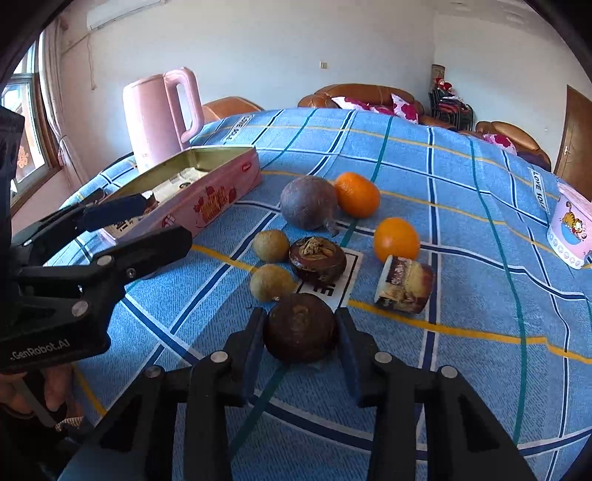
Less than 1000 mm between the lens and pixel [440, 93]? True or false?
False
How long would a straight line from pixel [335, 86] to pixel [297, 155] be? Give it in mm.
2554
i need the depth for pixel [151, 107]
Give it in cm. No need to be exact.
31
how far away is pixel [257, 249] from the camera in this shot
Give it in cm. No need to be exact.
16
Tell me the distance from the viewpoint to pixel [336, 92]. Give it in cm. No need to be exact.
206
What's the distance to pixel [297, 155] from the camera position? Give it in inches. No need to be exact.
13
